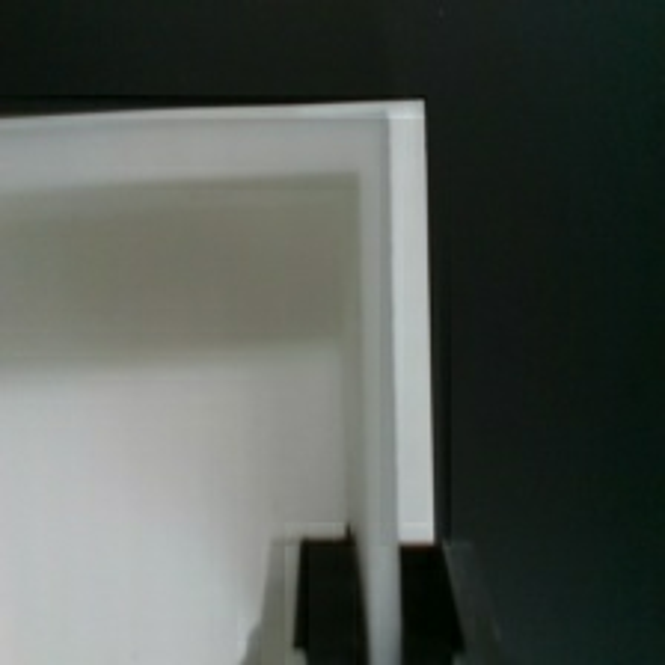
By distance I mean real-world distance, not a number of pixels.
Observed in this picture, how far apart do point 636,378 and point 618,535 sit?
0.04 metres

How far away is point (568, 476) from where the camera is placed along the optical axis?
0.20 meters

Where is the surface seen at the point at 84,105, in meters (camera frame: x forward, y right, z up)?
(0.162, -0.087, 0.043)

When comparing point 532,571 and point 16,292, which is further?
point 532,571

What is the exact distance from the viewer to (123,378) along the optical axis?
138 millimetres

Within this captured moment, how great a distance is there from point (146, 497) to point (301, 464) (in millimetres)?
46

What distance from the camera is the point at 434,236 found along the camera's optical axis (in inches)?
7.36

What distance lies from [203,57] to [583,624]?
0.20m

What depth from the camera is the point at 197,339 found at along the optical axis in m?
0.14

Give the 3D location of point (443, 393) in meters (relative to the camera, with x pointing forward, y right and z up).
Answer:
(0.189, 0.043, -0.015)

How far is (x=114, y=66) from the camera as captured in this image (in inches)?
6.68

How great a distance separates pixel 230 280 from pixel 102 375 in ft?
0.13

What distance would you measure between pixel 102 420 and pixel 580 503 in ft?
0.60

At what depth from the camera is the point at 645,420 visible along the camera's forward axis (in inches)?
7.92

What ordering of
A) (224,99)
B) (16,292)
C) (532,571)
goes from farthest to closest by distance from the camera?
1. (532,571)
2. (224,99)
3. (16,292)

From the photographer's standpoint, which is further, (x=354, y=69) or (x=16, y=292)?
(x=354, y=69)

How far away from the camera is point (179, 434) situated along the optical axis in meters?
0.14

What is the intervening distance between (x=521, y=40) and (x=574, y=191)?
0.04 meters

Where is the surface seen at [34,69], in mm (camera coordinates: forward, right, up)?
(166, -107, 51)

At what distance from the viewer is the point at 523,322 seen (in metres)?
0.19

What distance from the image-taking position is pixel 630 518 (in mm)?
202

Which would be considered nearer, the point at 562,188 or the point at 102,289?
the point at 102,289

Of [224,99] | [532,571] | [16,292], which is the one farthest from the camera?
[532,571]
